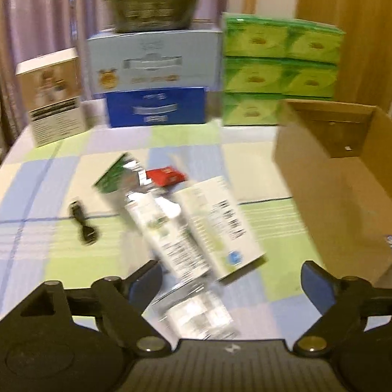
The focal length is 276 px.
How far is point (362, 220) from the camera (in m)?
0.270
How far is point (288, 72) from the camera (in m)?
0.550
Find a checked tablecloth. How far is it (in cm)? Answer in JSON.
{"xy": [50, 192], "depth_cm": 42.1}
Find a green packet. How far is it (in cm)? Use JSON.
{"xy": [113, 176], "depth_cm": 41.1}
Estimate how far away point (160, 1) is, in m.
0.416
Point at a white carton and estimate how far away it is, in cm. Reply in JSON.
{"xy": [222, 228], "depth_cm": 34.3}
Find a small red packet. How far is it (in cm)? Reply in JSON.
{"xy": [166, 176], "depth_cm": 43.3}
